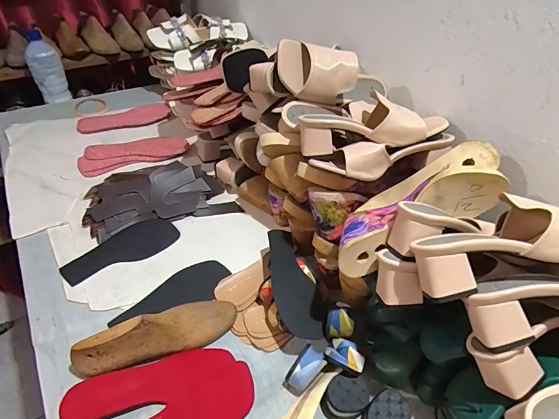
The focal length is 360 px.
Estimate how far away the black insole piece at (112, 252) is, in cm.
68.9
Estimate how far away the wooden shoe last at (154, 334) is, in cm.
54.6
